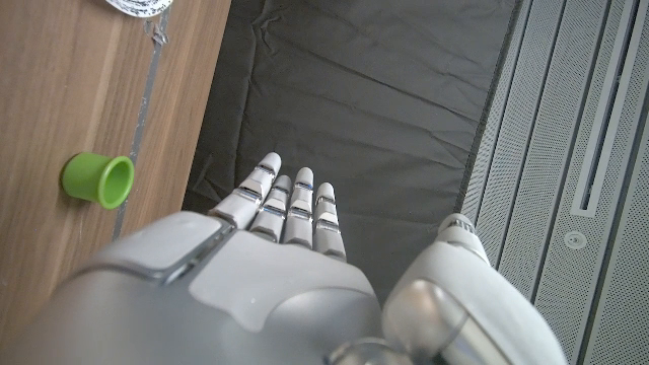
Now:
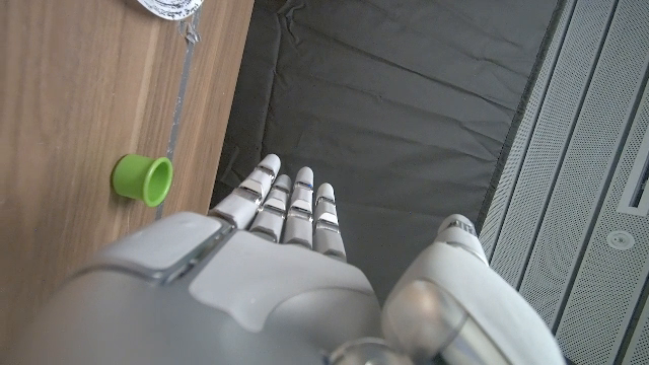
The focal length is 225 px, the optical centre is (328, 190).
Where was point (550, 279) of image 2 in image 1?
[519, 279]
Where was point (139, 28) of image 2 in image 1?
[98, 21]
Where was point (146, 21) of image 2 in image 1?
[107, 15]
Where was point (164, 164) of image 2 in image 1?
[124, 164]
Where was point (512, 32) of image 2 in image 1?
[472, 52]
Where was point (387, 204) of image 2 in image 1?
[365, 211]
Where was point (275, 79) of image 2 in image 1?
[250, 88]
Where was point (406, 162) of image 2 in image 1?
[381, 170]
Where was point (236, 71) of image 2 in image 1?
[210, 78]
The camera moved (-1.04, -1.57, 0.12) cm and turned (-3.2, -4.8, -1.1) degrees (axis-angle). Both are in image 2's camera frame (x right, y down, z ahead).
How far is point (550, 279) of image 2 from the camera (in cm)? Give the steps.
Same point in image 1: (519, 279)
Lens distortion: small, but non-square pixels can throw off triangulation
Depth ~ 110.4 cm
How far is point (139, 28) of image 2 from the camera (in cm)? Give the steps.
Same point in image 1: (98, 21)
Lens distortion: small, but non-square pixels can throw off triangulation
Depth ~ 20.5 cm
